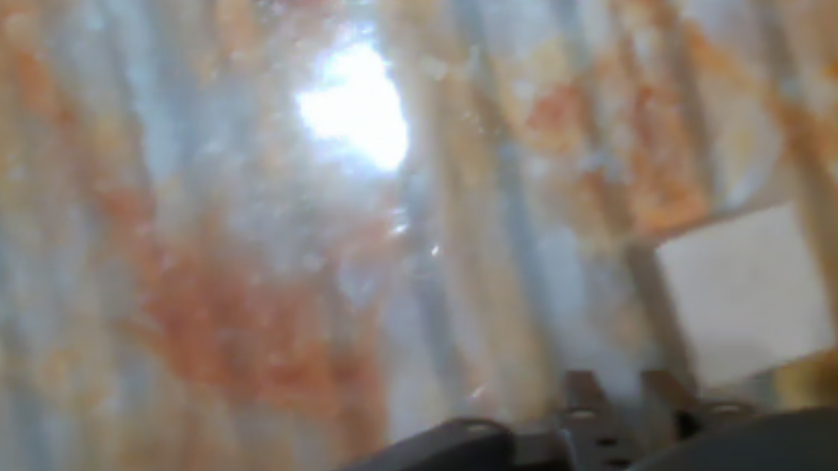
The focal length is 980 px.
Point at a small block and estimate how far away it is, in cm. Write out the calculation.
Location: (745, 288)
Edge pixels: (722, 221), (774, 365)
Span in the image = sqrt((774 - 722)^2 + (365 - 221)^2) = 153 px
True span: about 5.9 cm
Depth = focal length * true span / span in the image = 980 * 5.9 / 153 = 37.8 cm
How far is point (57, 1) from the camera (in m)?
0.447
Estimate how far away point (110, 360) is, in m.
0.436
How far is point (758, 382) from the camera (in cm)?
44.2
